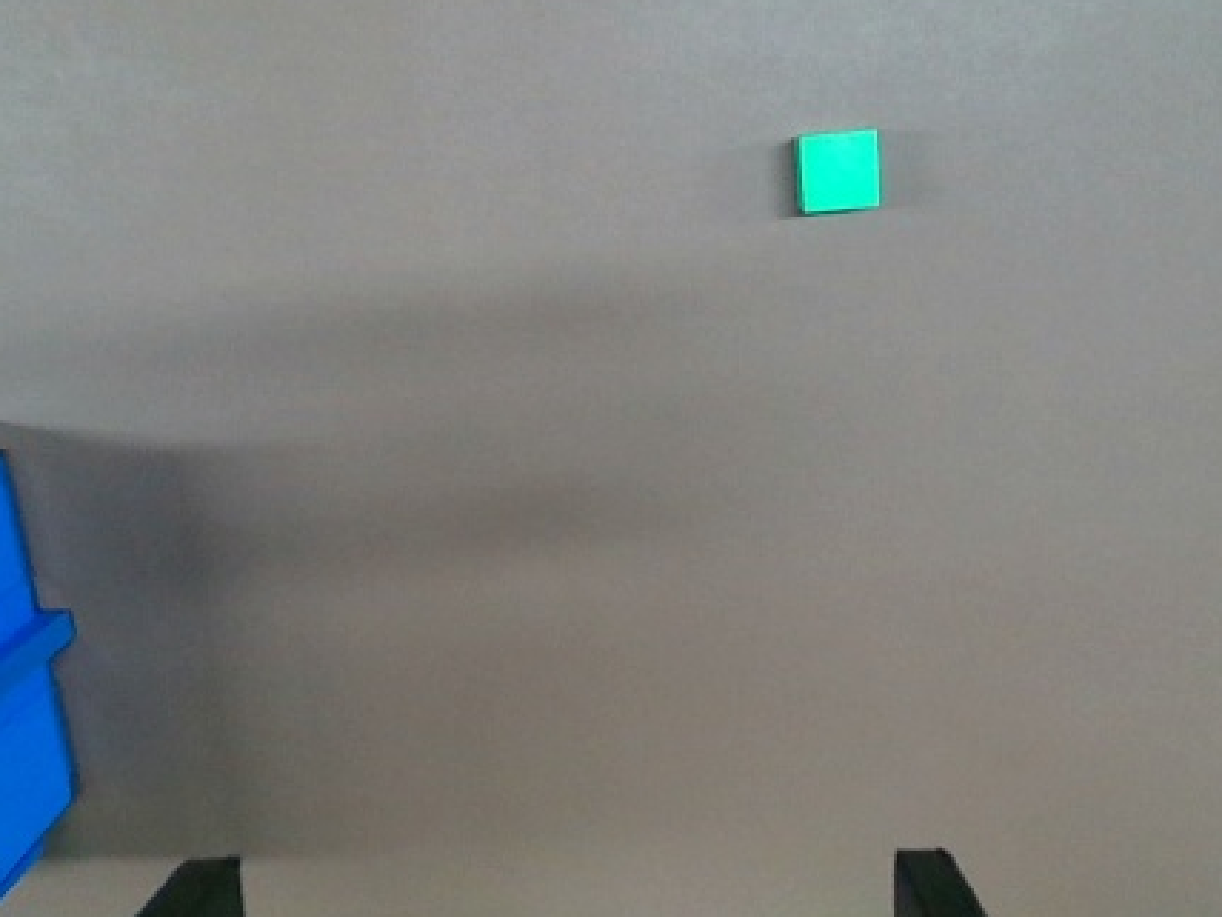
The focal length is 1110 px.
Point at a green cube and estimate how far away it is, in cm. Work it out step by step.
Position in the image: (837, 164)
Opposite edges: (797, 174), (877, 169)
Span in pixels = √((877 − 797)² + (174 − 169)²) = 80 px
Actual span ≈ 3.7 cm
Distance = focal length × actual span / span in pixels = 1110 × 3.7 / 80 = 51.3 cm
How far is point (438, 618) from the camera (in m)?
0.625
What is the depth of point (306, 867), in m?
0.681
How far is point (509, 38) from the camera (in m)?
0.530
